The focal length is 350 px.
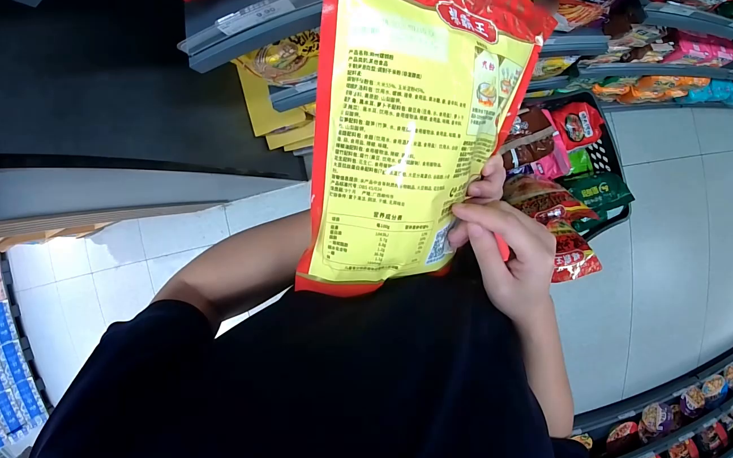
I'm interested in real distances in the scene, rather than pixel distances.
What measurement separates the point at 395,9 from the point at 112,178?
1631mm

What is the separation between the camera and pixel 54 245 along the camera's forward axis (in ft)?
5.722

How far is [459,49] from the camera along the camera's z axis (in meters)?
0.197

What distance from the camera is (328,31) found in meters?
0.176

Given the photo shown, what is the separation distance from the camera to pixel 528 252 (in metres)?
0.243

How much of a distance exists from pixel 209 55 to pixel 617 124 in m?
1.576

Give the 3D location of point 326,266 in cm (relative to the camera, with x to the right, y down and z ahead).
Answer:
(-3.0, 2.8, 25.8)

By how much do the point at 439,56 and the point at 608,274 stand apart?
1.497 meters

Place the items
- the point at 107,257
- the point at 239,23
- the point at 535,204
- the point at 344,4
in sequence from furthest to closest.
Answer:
the point at 107,257
the point at 535,204
the point at 239,23
the point at 344,4

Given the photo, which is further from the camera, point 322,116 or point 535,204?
point 535,204

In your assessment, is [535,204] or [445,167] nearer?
[445,167]

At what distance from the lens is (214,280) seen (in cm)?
30.4

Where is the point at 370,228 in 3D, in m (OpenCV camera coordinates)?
(0.003, -0.001, 0.241)

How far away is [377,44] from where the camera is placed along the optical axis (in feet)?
0.584

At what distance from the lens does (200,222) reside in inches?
61.65

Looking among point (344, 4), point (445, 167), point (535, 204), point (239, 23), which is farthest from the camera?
point (535, 204)

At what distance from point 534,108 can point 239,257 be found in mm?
704

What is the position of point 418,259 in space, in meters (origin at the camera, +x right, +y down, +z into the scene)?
(0.040, 0.023, 0.269)

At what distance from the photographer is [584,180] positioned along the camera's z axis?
0.811m

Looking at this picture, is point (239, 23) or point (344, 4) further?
point (239, 23)

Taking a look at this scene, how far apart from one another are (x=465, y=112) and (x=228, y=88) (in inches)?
31.82

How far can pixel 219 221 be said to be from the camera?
152.6 centimetres

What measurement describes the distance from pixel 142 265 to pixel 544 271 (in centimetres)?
196.1
